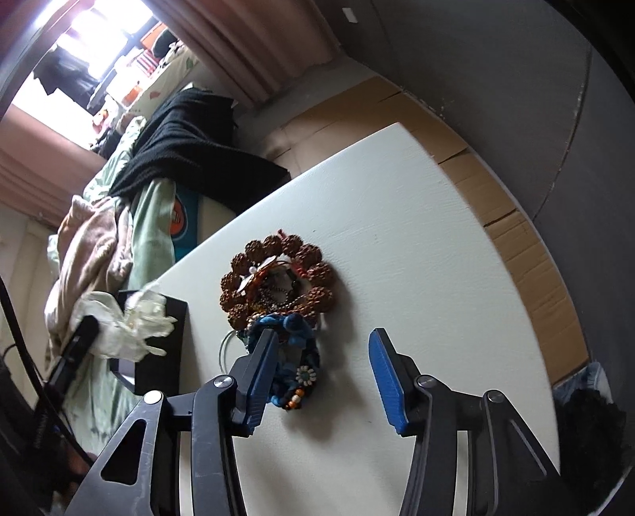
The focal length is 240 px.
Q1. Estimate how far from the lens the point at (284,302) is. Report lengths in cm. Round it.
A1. The camera is 19cm from the point at (284,302).

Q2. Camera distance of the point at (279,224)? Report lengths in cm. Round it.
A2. Depth: 22cm.

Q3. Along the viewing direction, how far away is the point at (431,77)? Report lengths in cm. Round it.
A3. Looks like 53cm.

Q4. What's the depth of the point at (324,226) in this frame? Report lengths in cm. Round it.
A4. The point at (324,226) sits about 20cm away.

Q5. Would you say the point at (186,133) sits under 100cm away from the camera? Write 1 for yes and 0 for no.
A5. 1

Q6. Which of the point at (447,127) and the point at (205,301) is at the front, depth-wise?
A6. Closer: the point at (205,301)

